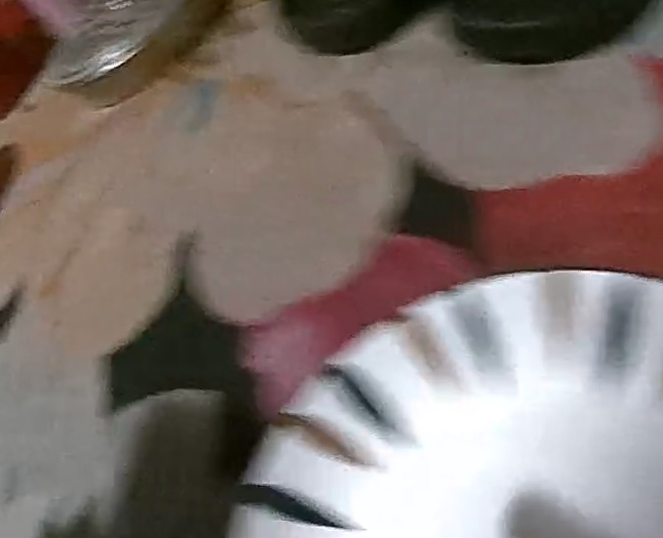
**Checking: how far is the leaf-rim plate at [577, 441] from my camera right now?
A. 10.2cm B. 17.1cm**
B.

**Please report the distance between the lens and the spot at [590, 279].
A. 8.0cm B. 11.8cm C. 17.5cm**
C.

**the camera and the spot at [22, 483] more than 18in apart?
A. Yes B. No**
B.

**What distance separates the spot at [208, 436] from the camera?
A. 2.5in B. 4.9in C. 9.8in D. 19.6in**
C.

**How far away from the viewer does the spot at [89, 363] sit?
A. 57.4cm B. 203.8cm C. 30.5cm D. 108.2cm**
C.

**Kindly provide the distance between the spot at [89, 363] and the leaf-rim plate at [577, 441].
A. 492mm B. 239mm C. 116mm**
B.

